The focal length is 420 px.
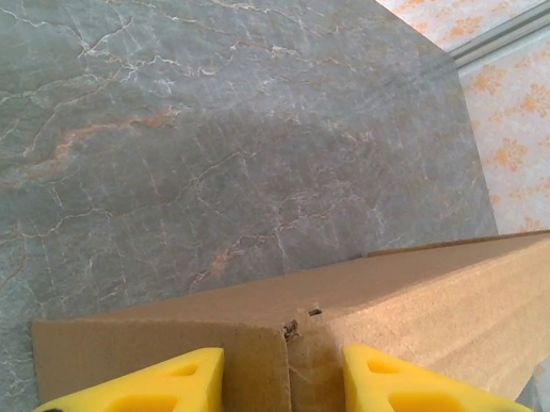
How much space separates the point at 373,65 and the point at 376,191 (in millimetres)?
170

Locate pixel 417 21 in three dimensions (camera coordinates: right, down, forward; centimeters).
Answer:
(22.6, -29.3, 66.7)

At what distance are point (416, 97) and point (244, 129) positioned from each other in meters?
0.343

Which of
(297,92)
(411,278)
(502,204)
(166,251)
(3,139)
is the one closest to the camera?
(411,278)

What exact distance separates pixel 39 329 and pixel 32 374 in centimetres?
2.3

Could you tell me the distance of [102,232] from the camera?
225mm

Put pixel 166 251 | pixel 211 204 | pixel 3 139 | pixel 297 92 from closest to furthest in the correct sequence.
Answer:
pixel 3 139
pixel 166 251
pixel 211 204
pixel 297 92

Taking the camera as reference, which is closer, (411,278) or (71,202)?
(411,278)

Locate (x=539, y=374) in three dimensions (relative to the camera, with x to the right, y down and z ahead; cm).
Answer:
(40.6, 25.8, 63.3)

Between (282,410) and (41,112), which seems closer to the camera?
(282,410)

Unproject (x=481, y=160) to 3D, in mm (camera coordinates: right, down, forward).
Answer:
(367, -82, 745)

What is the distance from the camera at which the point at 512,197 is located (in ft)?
2.308

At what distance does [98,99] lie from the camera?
0.799ft

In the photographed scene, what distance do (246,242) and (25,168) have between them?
0.471 ft

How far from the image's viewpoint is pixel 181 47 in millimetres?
299

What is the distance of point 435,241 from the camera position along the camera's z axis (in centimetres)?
50.2

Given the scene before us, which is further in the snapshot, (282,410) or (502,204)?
(502,204)

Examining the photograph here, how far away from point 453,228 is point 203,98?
15.49 inches

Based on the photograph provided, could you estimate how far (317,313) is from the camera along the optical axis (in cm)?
9.4

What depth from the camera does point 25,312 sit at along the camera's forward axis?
0.190 meters

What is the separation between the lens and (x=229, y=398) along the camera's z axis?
0.298 feet

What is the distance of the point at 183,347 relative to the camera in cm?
10.4

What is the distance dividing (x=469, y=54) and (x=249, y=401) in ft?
2.675
